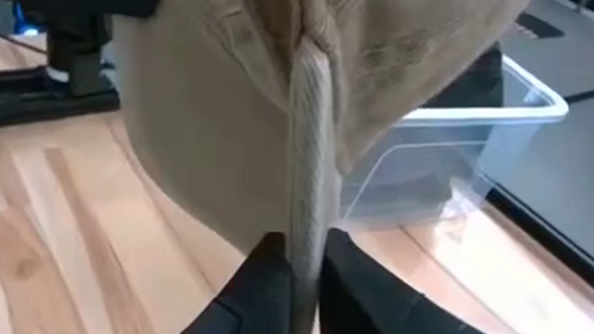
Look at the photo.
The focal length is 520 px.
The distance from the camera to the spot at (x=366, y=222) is 0.511 metres.
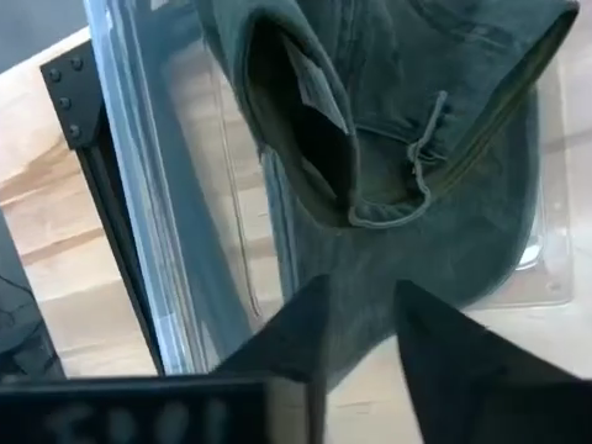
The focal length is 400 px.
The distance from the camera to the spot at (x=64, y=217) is 0.336 metres.
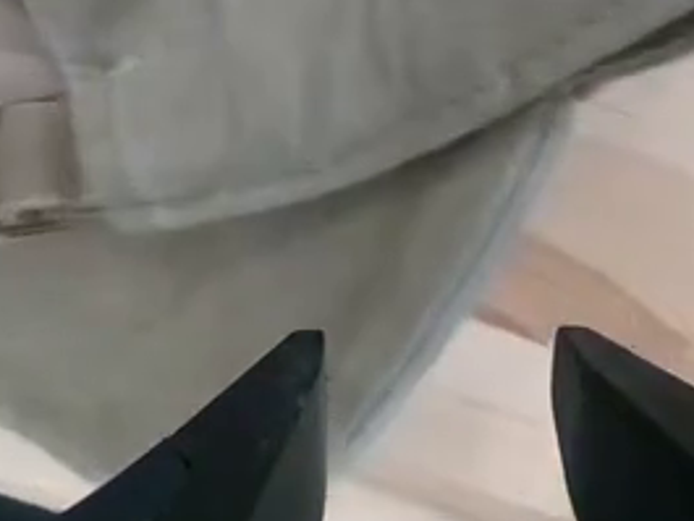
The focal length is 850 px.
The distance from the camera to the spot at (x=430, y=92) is 0.116 metres.
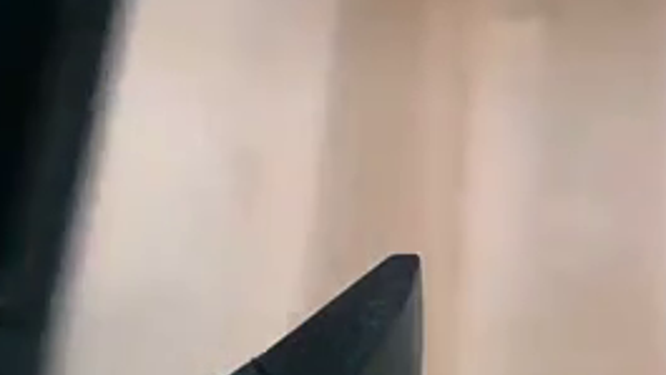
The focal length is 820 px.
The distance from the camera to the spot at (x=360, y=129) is 0.185 metres.
